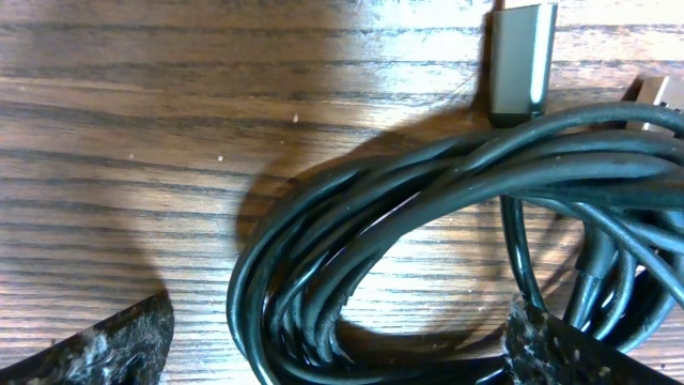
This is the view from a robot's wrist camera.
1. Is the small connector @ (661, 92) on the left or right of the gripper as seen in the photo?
Right.
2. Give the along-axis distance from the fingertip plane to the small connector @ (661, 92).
0.010 m.
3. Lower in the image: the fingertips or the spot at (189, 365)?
The spot at (189, 365).
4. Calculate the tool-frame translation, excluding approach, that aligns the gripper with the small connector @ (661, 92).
0.073 m right / 0.058 m up.
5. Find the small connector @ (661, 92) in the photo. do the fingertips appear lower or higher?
Lower.
